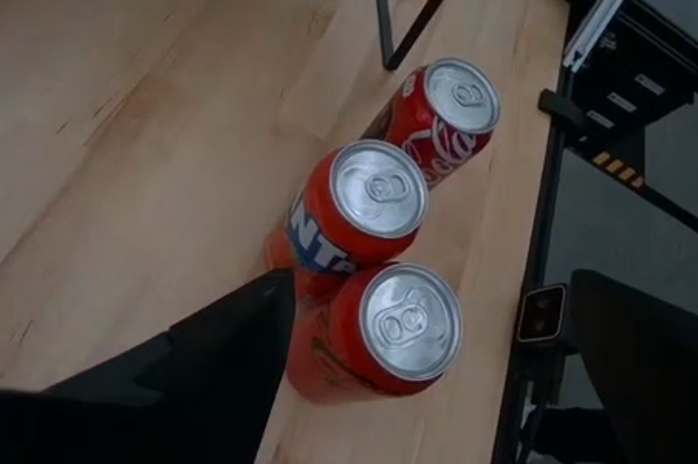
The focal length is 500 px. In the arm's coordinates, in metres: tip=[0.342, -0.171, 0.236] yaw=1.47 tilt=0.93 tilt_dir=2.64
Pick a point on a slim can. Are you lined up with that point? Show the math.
Slim can: pixel (347, 228)
Spot straight below the gripper: (225, 404)
Gap right in the picture ≈ 0.024 m
Gap up in the picture ≈ 0.070 m
Picture right, in the arm's axes = (cos(yaw), sin(yaw)) = (cos(1.47), sin(1.47)) = (0.101, 0.995)
Picture up, in the arm's axes = (-sin(yaw), cos(yaw)) = (-0.995, 0.101)
Move = gap right * picture right + gap up * picture up = 0.024 * (0.101, 0.995) + 0.070 * (-0.995, 0.101) = (-0.067, 0.031) m
New position = tip + move = (0.342, -0.171) + (-0.067, 0.031) = (0.275, -0.140) m
Distance to move = sqrt((-0.067)^2 + 0.031^2) = 0.074 m
Lined up (within 0.02 m)? 0.074 >= 0.02, so no
